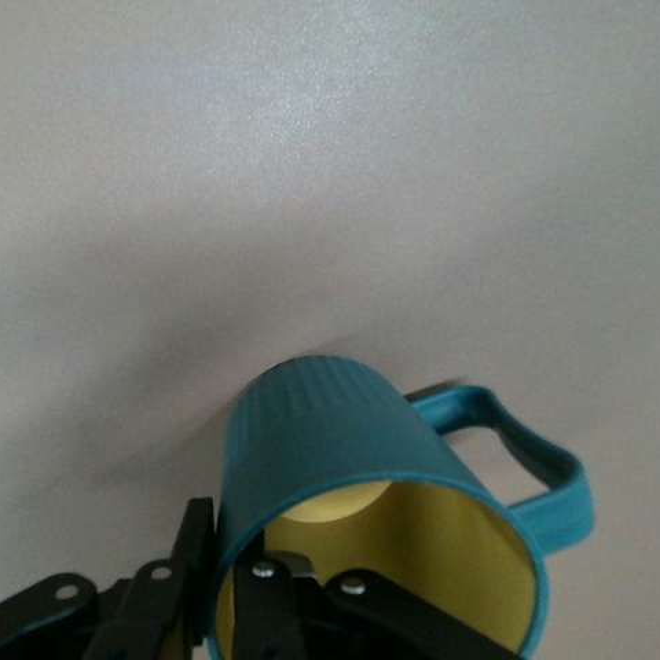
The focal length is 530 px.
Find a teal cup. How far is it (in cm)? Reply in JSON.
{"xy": [340, 468], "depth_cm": 12.7}
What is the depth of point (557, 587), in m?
0.235
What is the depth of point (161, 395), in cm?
20.2
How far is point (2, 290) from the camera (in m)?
0.188
